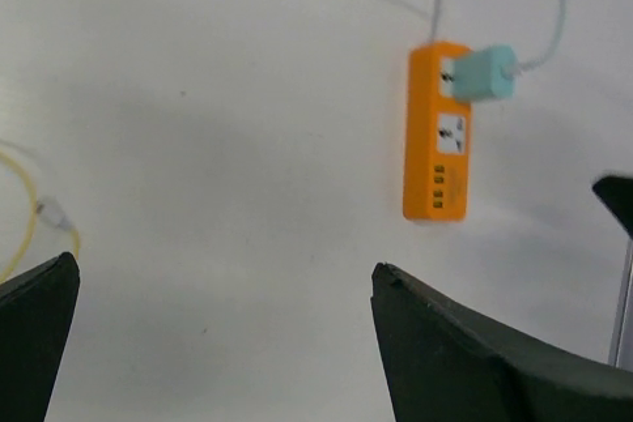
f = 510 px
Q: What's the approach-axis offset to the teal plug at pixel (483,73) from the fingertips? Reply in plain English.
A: The approach-axis offset between the TCP and the teal plug at pixel (483,73) is 27.8 centimetres.
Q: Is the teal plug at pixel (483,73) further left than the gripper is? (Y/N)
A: N.
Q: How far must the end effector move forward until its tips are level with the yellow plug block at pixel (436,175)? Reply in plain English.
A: Measured along the approach axis, the fingertips are short of the yellow plug block at pixel (436,175) by 22.9 centimetres.
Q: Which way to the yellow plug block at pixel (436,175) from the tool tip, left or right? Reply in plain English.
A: To line up with the yellow plug block at pixel (436,175), the gripper must shift right.
